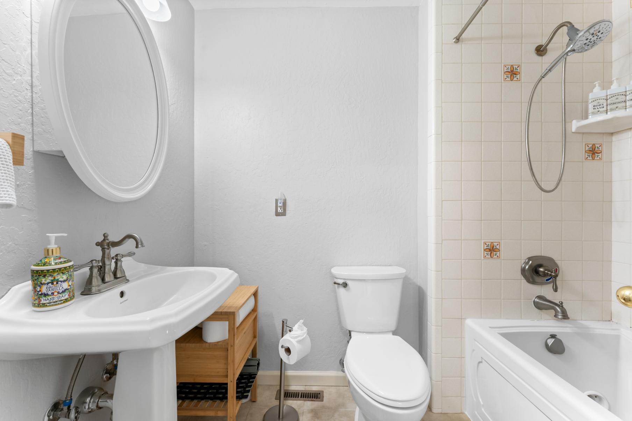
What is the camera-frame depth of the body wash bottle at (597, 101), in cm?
139.1
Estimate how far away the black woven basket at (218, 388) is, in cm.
131.0
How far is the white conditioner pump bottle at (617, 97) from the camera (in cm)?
134.4
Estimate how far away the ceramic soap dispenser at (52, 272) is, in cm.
74.7
